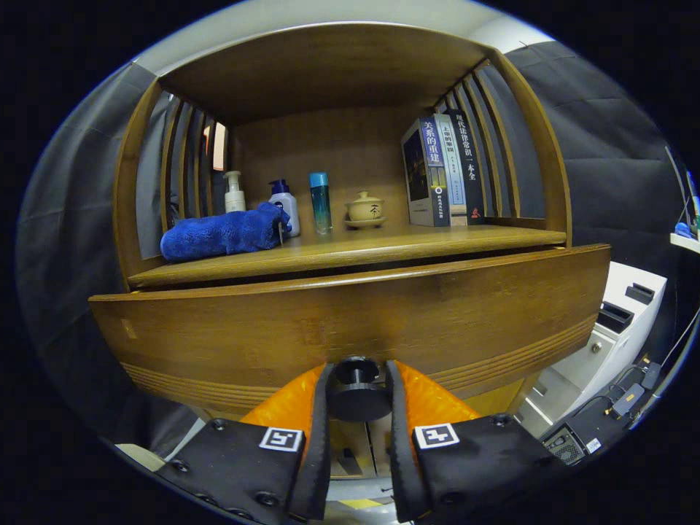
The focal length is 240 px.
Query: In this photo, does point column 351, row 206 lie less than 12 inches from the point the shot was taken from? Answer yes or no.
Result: no
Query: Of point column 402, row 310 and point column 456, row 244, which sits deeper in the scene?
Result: point column 456, row 244
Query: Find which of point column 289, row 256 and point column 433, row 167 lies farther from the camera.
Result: point column 433, row 167
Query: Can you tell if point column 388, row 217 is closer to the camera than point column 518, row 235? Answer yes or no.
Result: no
